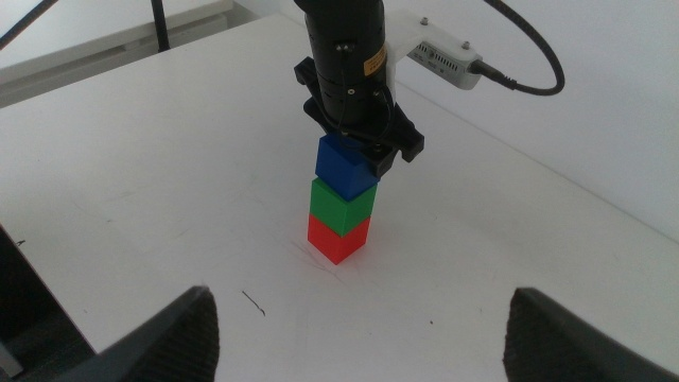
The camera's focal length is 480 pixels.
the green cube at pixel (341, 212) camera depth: 19.5 inches
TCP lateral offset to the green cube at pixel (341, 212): 0.3 inches to the left
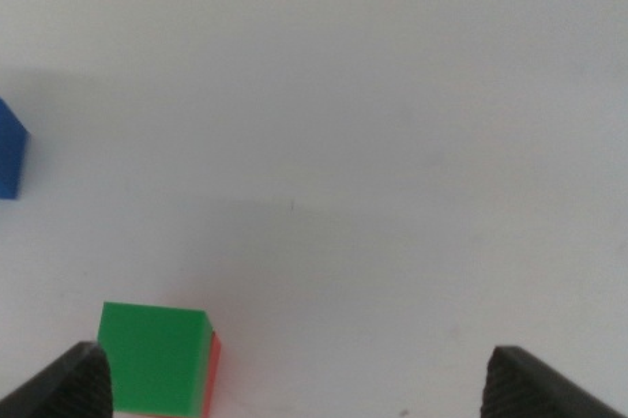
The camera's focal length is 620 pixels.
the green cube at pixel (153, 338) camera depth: 11.8 inches
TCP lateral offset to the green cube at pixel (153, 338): 2.4 inches to the left
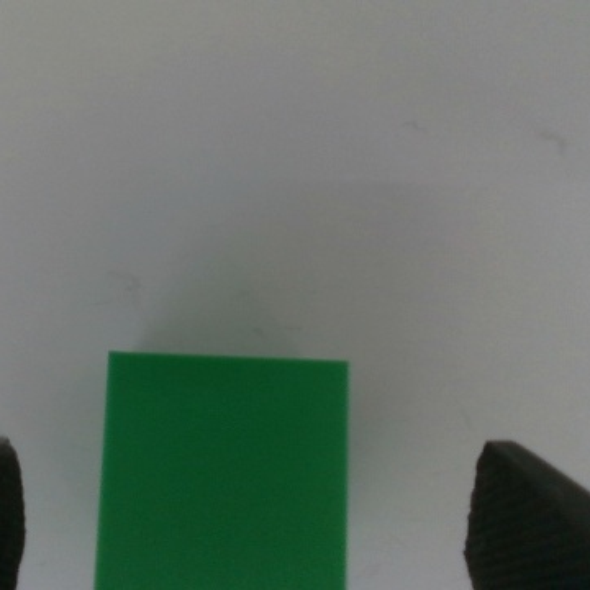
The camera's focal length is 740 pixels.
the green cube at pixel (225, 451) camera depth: 5.6 inches
